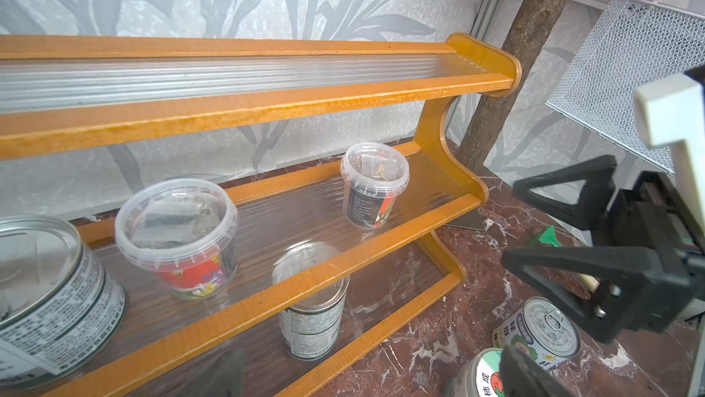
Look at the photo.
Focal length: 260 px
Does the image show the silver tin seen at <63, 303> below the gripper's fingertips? No.
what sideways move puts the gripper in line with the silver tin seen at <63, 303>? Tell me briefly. About 169 mm to the left.
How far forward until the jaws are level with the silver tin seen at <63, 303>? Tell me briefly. Around 45 mm to go.
